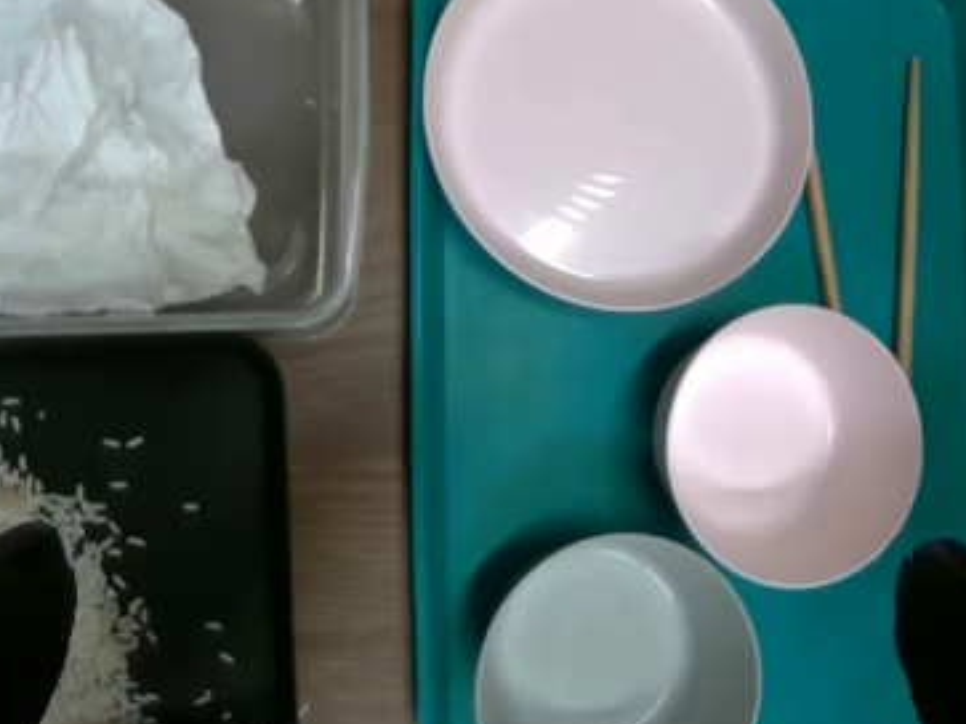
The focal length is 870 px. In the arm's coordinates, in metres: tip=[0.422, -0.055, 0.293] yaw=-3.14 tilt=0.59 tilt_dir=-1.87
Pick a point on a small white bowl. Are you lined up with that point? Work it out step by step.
Small white bowl: pixel (621, 650)
Spot straight below the gripper: (355, 412)
Error right in the picture ≈ 0.121 m
Error up in the picture ≈ -0.106 m
Picture right, in the arm's axes = (cos(yaw), sin(yaw)) = (cos(-3.14), sin(-3.14)) = (-1.000, -0.002)
Picture up, in the arm's axes = (-sin(yaw), cos(yaw)) = (0.002, -1.000)
Move = error right × picture right + error up × picture up = 0.121 × (-1.000, -0.002) + (-0.106) × (0.002, -1.000) = (-0.121, 0.106) m
New position = tip + move = (0.422, -0.055) + (-0.121, 0.106) = (0.301, 0.051) m
Length of the move = √((-0.121)² + 0.106²) = 0.161 m
Lined up (within 0.02 m)? 0.161 ≥ 0.02, so no
